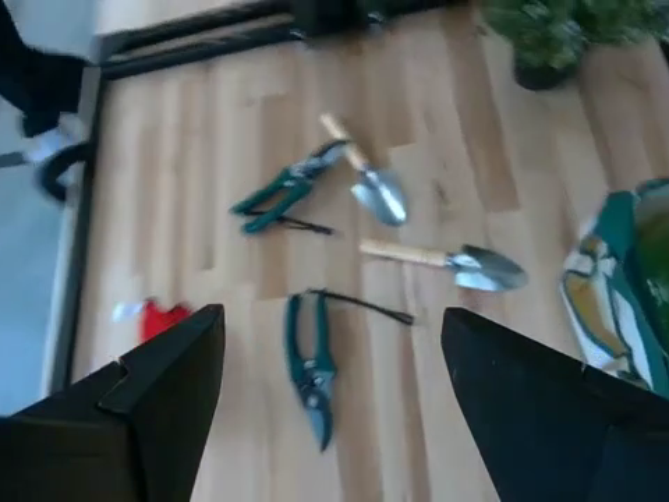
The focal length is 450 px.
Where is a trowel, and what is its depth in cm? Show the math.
Location: (487, 271)
Endpoints: (359, 248), (526, 276)
Span in pixels = √((526 - 359)² + (276 - 248)²) = 169 px
Real span ≈ 17.5 cm
Depth = focal length × real span / span in pixels = 450 × 17.5 / 169 = 46.6 cm
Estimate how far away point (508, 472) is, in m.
0.08
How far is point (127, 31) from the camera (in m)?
0.71
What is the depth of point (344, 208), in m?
0.54
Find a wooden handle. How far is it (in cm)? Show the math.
Location: (378, 248)
Endpoints: (359, 245), (445, 260)
Span in pixels = √((445 - 359)² + (260 - 245)²) = 87 px
Real span ≈ 9.3 cm
Depth = focal length × real span / span in pixels = 450 × 9.3 / 87 = 48.1 cm
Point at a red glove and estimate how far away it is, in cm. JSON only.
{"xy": [152, 313], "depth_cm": 50.7}
